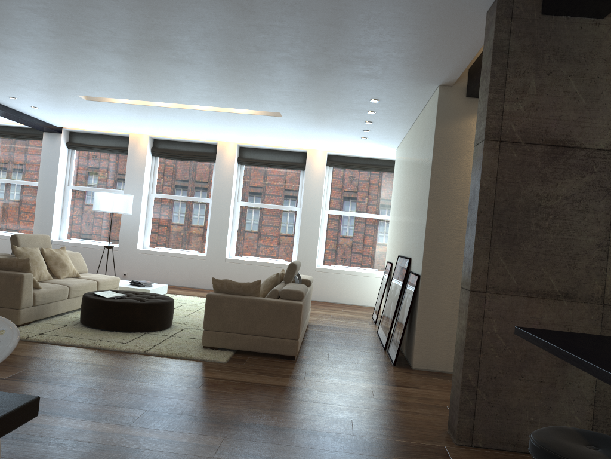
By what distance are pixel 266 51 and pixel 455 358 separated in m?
3.27

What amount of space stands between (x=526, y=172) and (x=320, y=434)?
2191 mm

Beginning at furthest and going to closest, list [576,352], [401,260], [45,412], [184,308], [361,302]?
[361,302] > [184,308] > [401,260] > [45,412] > [576,352]

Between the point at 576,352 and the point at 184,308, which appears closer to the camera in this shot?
the point at 576,352

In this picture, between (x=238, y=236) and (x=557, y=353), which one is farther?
(x=238, y=236)

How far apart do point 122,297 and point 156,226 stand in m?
5.18

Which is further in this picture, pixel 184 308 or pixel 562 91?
pixel 184 308

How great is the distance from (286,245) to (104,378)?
695 centimetres

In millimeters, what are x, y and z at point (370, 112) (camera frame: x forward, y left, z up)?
(6990, -863, 1549)

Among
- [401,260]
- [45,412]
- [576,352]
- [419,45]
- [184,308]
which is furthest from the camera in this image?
[184,308]

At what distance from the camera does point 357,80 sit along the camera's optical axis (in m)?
5.69

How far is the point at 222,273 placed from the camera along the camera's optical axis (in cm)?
1073

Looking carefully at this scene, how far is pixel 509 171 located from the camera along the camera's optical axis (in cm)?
351

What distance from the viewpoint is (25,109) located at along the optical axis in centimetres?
925

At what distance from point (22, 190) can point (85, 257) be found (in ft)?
7.02

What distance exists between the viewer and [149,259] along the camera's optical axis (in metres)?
10.8

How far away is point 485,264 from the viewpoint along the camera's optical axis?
3509 millimetres

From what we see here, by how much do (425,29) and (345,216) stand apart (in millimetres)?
6869

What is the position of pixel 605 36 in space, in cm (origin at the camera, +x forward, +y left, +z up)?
(349, -198, 127)

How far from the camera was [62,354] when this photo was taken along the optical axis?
4.77 m

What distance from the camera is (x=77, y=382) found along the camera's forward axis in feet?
13.2

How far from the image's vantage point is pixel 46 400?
3589 millimetres

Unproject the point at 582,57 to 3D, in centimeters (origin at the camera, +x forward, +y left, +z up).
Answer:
(350, -183, 114)
